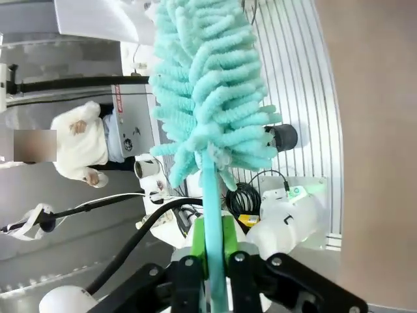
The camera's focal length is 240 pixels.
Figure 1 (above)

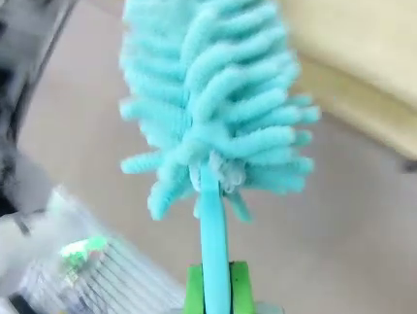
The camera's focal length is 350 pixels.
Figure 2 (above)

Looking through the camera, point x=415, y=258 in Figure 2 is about 45.5 cm away.
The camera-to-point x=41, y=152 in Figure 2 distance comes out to 75.5 cm.
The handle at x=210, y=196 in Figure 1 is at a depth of 12.8 cm.
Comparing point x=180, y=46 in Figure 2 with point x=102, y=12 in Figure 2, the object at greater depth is point x=102, y=12 in Figure 2.
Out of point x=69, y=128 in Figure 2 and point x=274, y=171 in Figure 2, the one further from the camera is point x=69, y=128 in Figure 2.
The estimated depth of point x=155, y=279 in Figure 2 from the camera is 74.1 cm.
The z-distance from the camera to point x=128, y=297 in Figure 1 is 8.1 cm.
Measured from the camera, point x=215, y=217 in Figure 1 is 12.5 cm away.
